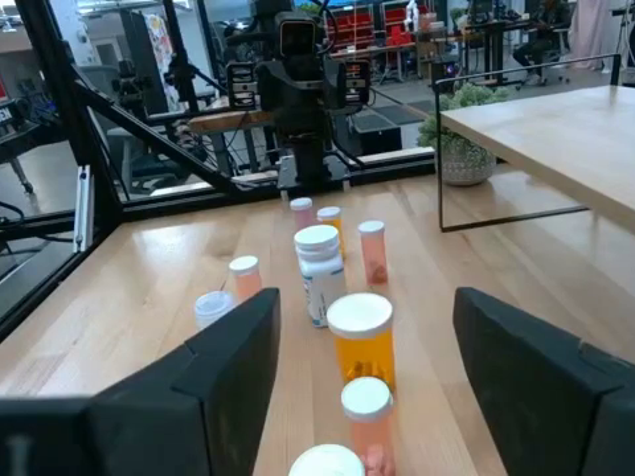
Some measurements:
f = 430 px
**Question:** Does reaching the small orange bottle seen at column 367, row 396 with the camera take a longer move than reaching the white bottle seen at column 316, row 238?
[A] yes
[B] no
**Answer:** [B]

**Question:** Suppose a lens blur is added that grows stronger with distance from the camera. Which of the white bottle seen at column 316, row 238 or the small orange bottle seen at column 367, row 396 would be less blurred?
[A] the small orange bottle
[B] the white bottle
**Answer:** [A]

